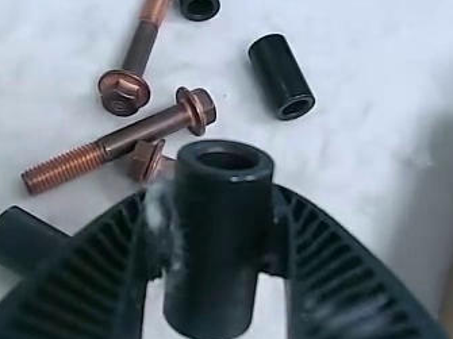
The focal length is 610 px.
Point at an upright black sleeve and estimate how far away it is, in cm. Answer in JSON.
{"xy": [212, 249], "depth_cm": 12.1}
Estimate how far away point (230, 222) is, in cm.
11.9
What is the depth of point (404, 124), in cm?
27.6
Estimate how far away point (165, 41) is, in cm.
27.9
